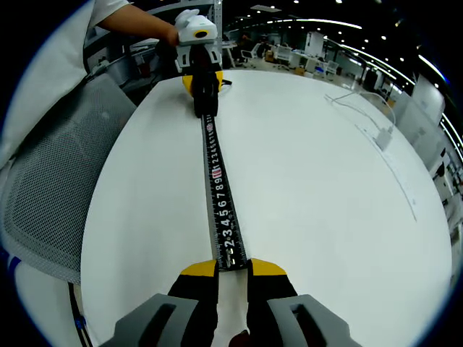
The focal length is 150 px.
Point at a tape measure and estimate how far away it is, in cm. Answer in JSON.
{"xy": [230, 253], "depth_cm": 11.6}
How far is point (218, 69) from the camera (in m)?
0.254
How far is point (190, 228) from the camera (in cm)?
14.4
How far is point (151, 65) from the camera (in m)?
0.843
